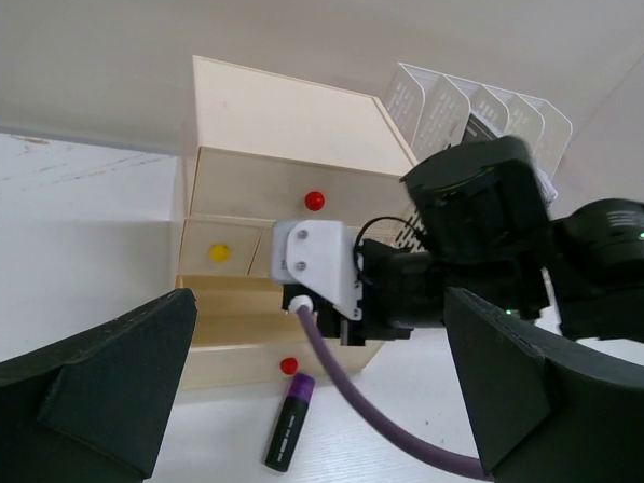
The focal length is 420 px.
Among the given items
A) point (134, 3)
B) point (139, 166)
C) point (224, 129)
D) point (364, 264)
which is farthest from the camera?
point (139, 166)

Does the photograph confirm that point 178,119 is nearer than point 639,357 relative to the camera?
Yes

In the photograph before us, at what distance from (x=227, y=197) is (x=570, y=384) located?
346mm

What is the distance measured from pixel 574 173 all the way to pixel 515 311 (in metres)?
0.856

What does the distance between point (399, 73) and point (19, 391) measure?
0.582 metres

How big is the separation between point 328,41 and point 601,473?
69.4 cm

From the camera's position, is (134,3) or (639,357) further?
(639,357)

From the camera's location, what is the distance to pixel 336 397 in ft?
1.608

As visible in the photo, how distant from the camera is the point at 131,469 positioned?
0.105 m

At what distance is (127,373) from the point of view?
10.4cm

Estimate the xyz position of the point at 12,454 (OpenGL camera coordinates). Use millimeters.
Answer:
(-50, -34, -68)

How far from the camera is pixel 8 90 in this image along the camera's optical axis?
0.608 metres

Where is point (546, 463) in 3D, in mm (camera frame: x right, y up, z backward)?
(43, -42, -77)

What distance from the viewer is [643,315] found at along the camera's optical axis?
0.207m

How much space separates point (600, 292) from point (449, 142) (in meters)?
0.422

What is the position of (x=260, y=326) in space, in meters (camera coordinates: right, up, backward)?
(-0.076, -0.106, -0.526)

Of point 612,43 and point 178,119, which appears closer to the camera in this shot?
point 178,119

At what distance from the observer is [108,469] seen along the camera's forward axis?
0.311 ft

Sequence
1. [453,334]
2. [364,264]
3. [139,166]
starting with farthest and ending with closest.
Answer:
[139,166], [364,264], [453,334]

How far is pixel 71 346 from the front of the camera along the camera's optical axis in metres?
0.093

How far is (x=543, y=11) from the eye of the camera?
70.7 centimetres

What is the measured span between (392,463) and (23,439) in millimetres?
456

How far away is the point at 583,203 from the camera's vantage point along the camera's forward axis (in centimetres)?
92.4
